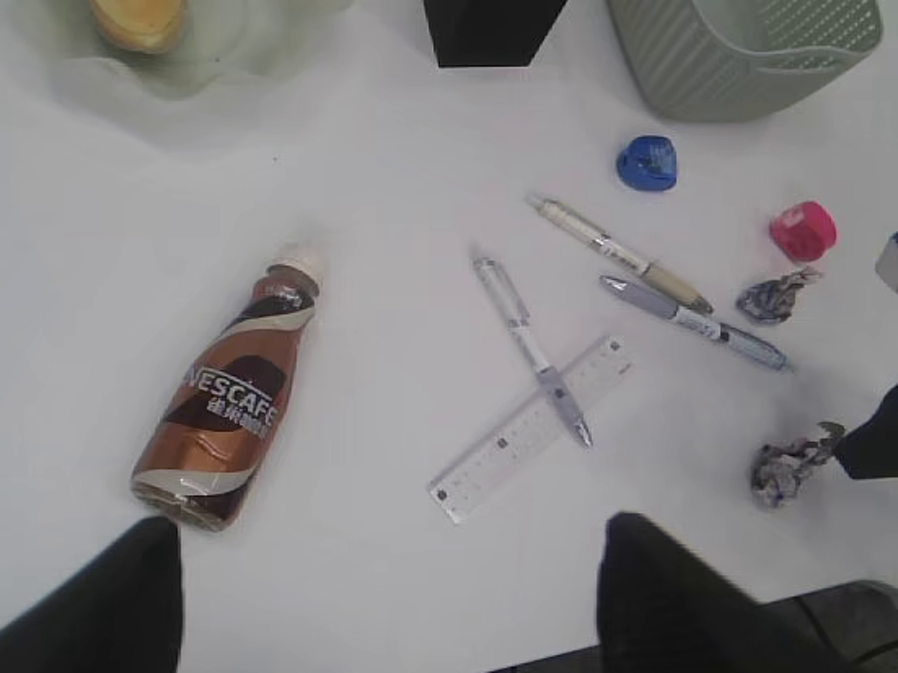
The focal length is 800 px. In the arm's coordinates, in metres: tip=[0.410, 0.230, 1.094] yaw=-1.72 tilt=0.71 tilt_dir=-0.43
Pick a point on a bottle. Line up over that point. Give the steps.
Bottle: at (211, 440)
Where the gripper would land: (241, 605)
Gap right in the image ≈ -0.024 m
Gap up in the image ≈ 0.077 m
Image right, in the arm's axes = (cos(yaw), sin(yaw)) = (cos(-1.72), sin(-1.72)) = (-0.149, -0.989)
Image up, in the arm's axes = (-sin(yaw), cos(yaw)) = (0.989, -0.149)
Move = gap right · image right + gap up · image up = -0.024 · (-0.149, -0.989) + 0.077 · (0.989, -0.149) = (0.080, 0.012) m
New position = tip + move = (0.410, 0.230) + (0.080, 0.012) = (0.490, 0.242) m
Distance to move = √(0.080² + 0.012²) = 0.081 m
Lined up to begin with (within 0.02 m)? 0.081 ≥ 0.02, so no
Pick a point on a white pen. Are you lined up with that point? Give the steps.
White pen: at (494, 277)
Where the gripper would land: (241, 605)
Gap right in the image ≈ 0.149 m
Gap up in the image ≈ 0.204 m
Image right, in the arm's axes = (cos(yaw), sin(yaw)) = (cos(-1.72), sin(-1.72)) = (-0.149, -0.989)
Image up, in the arm's axes = (-sin(yaw), cos(yaw)) = (0.989, -0.149)
Move = gap right · image right + gap up · image up = 0.149 · (-0.149, -0.989) + 0.204 · (0.989, -0.149) = (0.180, -0.178) m
New position = tip + move = (0.410, 0.230) + (0.180, -0.178) = (0.590, 0.052) m
Distance to move = √(0.180² + (-0.178)²) = 0.253 m
Lined up (within 0.02 m)? 0.253 ≥ 0.02, so no
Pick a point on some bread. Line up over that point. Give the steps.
Bread: at (145, 25)
Where the gripper would land: (241, 605)
Gap right in the image ≈ -0.077 m
Gap up in the image ≈ 0.323 m
Image right, in the arm's axes = (cos(yaw), sin(yaw)) = (cos(-1.72), sin(-1.72)) = (-0.149, -0.989)
Image up, in the arm's axes = (-sin(yaw), cos(yaw)) = (0.989, -0.149)
Move = gap right · image right + gap up · image up = -0.077 · (-0.149, -0.989) + 0.323 · (0.989, -0.149) = (0.331, 0.028) m
New position = tip + move = (0.410, 0.230) + (0.331, 0.028) = (0.741, 0.258) m
Distance to move = √(0.331² + 0.028²) = 0.332 m
Lined up to begin with (within 0.02 m)? 0.332 ≥ 0.02, so no
